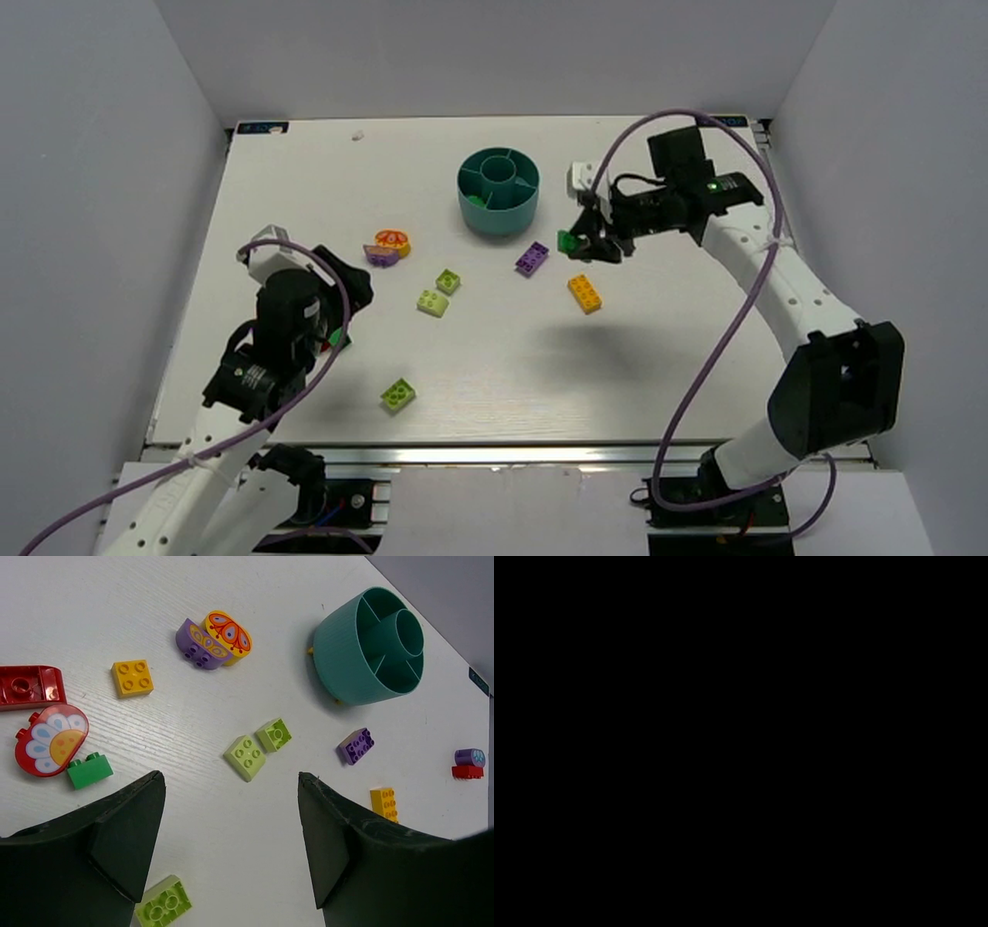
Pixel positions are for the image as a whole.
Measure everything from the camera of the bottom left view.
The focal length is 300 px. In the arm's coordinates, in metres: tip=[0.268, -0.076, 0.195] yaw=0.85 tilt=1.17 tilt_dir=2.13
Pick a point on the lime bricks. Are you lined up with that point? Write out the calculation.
Lime bricks: at (245, 757)
Where the gripper would land, going straight down: (135, 791)
Offset right in the image ≈ 0.116 m
Offset up in the image ≈ 0.041 m
Image right, in the arm's axes = (cos(yaw), sin(yaw)) = (cos(0.85), sin(0.85)) = (0.660, 0.751)
Image up, in the arm's axes = (-sin(yaw), cos(yaw)) = (-0.751, 0.660)
Move = offset right × image right + offset up × image up = 0.116 × (0.660, 0.751) + 0.041 × (-0.751, 0.660) = (0.046, 0.114) m
Target = tip + move = (0.268, -0.076) + (0.046, 0.114) = (0.314, 0.038) m
Distance to move = √(0.046² + 0.114²) = 0.123 m
Lined up (within 0.02 m)? 0.123 ≥ 0.02, so no
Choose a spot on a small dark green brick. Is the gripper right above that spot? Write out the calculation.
Small dark green brick: at (89, 770)
Where the gripper would land, going straight down: (135, 791)
Offset right in the image ≈ -0.047 m
Offset up in the image ≈ 0.016 m
Image right, in the arm's axes = (cos(yaw), sin(yaw)) = (cos(0.85), sin(0.85)) = (0.660, 0.751)
Image up, in the arm's axes = (-sin(yaw), cos(yaw)) = (-0.751, 0.660)
Move = offset right × image right + offset up × image up = -0.047 × (0.660, 0.751) + 0.016 × (-0.751, 0.660) = (-0.043, -0.025) m
Target = tip + move = (0.268, -0.076) + (-0.043, -0.025) = (0.225, -0.101) m
Distance to move = √((-0.043)² + (-0.025)²) = 0.050 m
Lined up (within 0.02 m)? 0.050 ≥ 0.02, so no
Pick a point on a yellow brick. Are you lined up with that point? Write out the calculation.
Yellow brick: at (133, 677)
Where the gripper would land, going straight down: (135, 791)
Offset right in the image ≈ -0.016 m
Offset up in the image ≈ 0.110 m
Image right, in the arm's axes = (cos(yaw), sin(yaw)) = (cos(0.85), sin(0.85)) = (0.660, 0.751)
Image up, in the arm's axes = (-sin(yaw), cos(yaw)) = (-0.751, 0.660)
Move = offset right × image right + offset up × image up = -0.016 × (0.660, 0.751) + 0.110 × (-0.751, 0.660) = (-0.093, 0.061) m
Target = tip + move = (0.268, -0.076) + (-0.093, 0.061) = (0.175, -0.015) m
Distance to move = √((-0.093)² + 0.061²) = 0.111 m
Lined up (within 0.02 m)? 0.111 ≥ 0.02, so no
